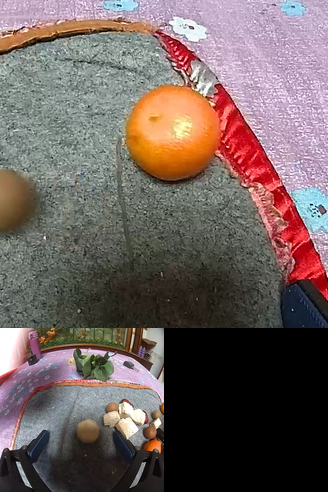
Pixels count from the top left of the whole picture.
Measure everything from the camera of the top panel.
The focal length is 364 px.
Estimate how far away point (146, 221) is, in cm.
12.7
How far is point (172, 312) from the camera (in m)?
0.108
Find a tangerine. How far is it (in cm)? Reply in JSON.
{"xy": [172, 132], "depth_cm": 11.9}
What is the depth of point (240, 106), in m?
0.168
